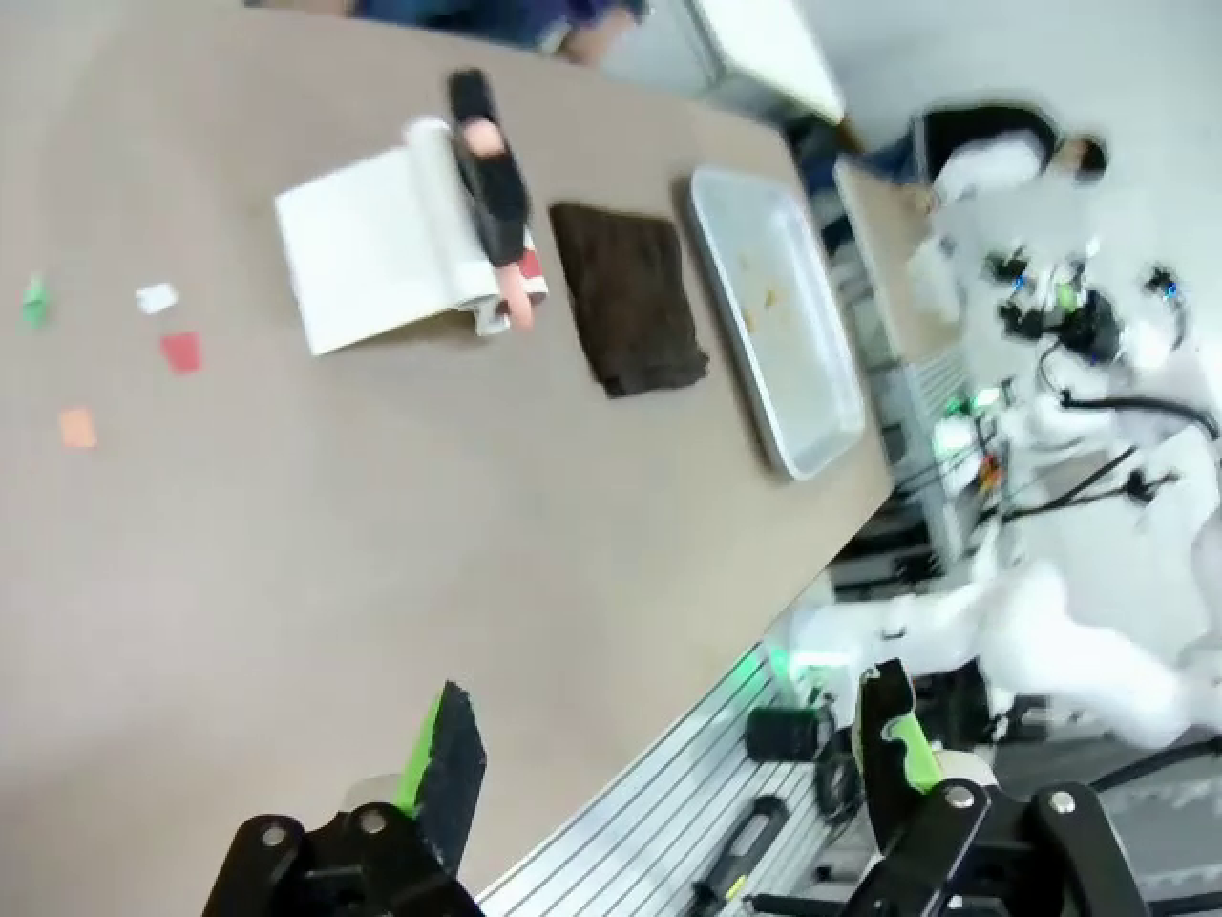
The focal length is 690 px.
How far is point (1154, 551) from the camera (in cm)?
276.2
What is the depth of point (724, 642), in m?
0.619
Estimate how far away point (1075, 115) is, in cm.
260.1
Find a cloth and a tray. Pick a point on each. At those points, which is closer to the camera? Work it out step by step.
Cloth: at (621, 262), depth ≈ 59.3 cm
Tray: at (757, 239), depth ≈ 83.9 cm
Depths: 59.3 < 83.9
Closer to the camera: cloth
